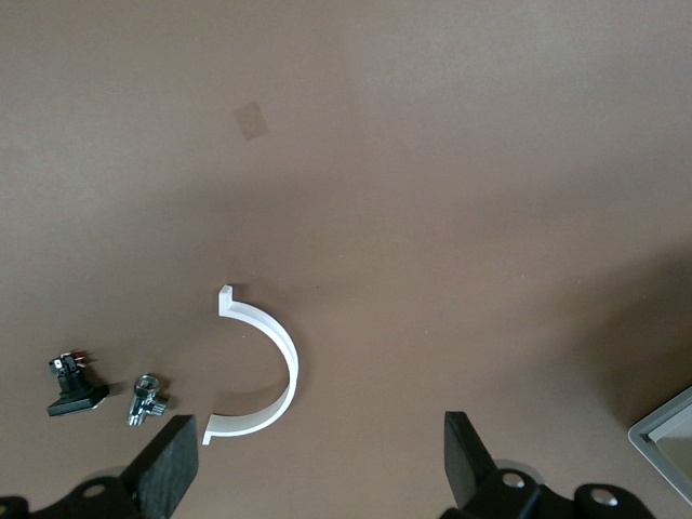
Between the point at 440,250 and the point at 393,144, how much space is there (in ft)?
0.378

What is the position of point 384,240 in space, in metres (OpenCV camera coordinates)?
(0.035, -0.024, 0.418)

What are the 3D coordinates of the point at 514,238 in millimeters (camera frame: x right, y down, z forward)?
(166, -26, 421)

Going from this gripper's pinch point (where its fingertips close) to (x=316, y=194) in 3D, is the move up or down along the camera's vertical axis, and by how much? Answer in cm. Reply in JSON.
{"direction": "up", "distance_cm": 12.9}

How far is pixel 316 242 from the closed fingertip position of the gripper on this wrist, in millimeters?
266

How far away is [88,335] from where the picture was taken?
44.2 centimetres

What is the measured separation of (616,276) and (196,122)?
447 millimetres

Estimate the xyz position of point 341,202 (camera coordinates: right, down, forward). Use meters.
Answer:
(-0.008, -0.059, 0.404)

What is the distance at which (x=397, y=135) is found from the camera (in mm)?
385

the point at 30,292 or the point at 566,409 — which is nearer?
the point at 30,292

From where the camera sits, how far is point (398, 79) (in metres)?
0.369

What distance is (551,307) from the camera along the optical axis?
0.449 metres

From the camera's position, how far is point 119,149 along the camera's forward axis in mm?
381

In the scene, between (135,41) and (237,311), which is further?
(237,311)

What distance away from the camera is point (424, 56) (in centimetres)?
36.3

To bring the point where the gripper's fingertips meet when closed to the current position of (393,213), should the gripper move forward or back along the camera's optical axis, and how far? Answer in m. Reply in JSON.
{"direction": "forward", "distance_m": 0.244}

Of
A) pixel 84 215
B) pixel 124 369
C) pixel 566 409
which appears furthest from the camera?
pixel 566 409

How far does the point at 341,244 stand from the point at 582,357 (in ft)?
0.996

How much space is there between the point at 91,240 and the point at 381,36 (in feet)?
1.093

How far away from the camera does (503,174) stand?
0.399 meters

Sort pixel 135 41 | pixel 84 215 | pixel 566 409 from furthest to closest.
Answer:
1. pixel 566 409
2. pixel 84 215
3. pixel 135 41

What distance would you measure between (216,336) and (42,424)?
238mm

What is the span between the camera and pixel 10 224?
0.400m

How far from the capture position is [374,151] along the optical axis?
38.9cm

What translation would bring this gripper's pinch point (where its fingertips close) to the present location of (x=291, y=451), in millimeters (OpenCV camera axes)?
(-59, 163, 337)

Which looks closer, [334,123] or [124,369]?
[334,123]

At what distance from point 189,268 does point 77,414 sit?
0.231 meters
